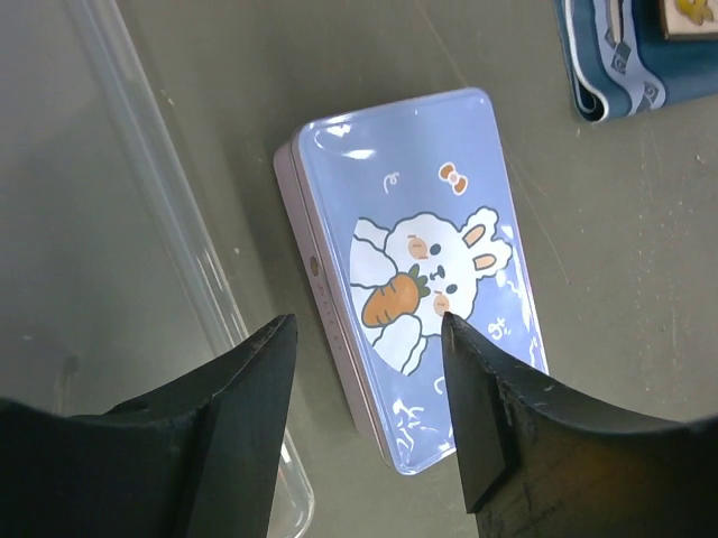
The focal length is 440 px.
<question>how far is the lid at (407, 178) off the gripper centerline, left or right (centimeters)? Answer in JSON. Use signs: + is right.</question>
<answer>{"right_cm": 2.0}</answer>
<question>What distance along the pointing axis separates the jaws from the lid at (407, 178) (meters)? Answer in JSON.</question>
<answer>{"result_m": 0.099}</answer>
